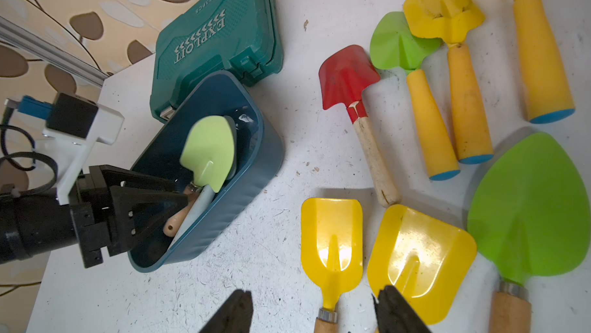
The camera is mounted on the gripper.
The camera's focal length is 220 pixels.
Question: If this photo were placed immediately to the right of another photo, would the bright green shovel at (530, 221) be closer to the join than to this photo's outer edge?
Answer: no

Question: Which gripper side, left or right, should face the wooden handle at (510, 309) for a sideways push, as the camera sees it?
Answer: right

